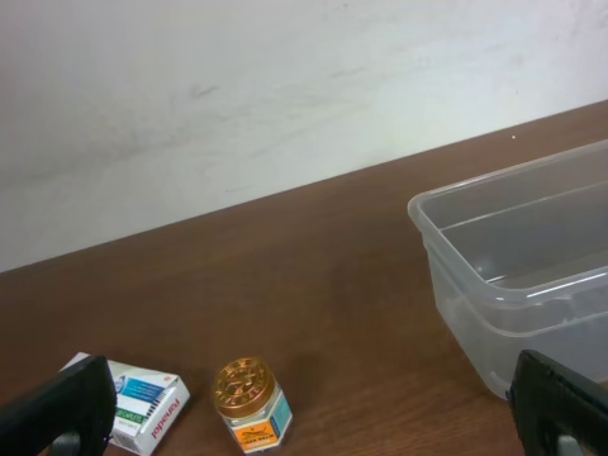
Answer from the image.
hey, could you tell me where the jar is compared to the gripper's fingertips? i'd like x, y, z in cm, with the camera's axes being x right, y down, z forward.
(-4.1, 6.9, 15.6)
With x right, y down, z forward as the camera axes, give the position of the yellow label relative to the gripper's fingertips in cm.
(-3.9, 9.9, 16.6)
